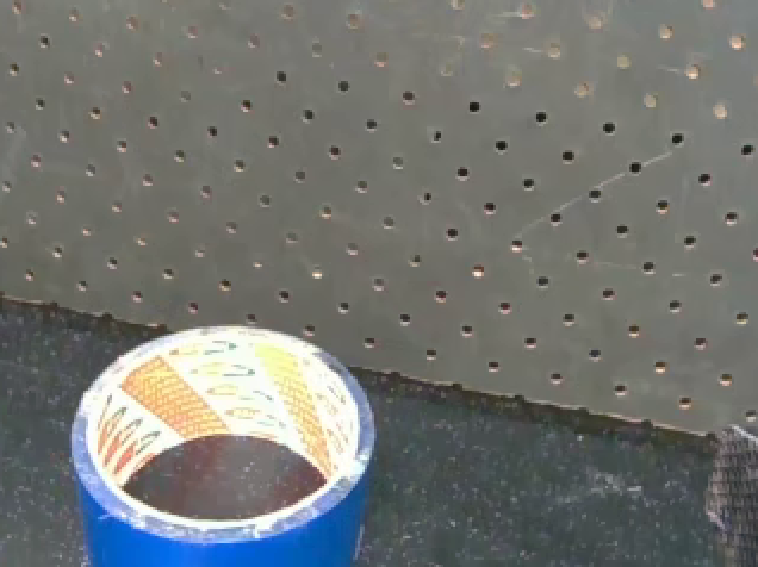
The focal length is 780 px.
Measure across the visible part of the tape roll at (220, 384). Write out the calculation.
Physical span ≈ 8.2 cm
Edge pixels: (77, 475), (368, 475)
Span in pixels = 368 - 77 = 291 px
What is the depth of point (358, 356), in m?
0.34
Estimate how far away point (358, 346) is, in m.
0.34
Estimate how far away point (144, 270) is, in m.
0.35
